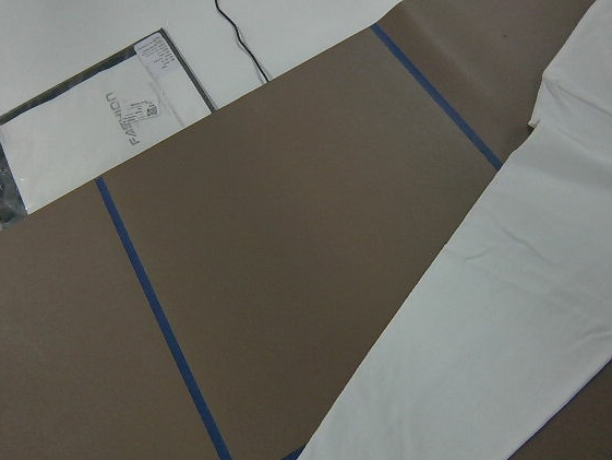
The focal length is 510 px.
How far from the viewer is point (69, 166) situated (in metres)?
0.770

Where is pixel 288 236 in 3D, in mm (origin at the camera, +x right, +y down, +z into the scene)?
(-19, 7, 561)

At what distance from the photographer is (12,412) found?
52.5 cm

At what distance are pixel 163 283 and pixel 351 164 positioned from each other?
0.822ft

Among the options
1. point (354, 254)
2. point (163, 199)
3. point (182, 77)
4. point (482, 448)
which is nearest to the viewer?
point (482, 448)

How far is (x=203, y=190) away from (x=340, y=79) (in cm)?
22.0

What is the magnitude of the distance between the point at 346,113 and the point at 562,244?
0.284 meters

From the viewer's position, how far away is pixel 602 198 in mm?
527

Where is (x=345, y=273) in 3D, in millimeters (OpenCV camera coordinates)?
(42, 46, 535)

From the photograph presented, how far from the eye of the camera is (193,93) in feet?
2.606

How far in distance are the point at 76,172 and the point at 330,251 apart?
44.0cm

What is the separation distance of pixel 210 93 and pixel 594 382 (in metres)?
0.636

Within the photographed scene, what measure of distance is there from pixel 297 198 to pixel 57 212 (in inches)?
11.48

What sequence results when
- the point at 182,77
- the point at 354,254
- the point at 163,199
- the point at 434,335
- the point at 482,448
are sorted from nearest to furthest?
the point at 482,448, the point at 434,335, the point at 354,254, the point at 163,199, the point at 182,77

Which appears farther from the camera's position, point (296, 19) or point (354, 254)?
point (296, 19)

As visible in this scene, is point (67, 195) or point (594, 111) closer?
point (594, 111)

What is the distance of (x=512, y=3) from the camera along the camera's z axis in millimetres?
648

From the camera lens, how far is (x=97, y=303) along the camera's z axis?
561 mm

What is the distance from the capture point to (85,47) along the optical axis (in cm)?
86.7

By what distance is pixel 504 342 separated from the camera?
0.483 meters

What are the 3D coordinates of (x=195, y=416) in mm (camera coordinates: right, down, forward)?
(-108, 183, 497)

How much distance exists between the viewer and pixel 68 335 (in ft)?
1.807

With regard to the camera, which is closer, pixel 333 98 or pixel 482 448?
pixel 482 448
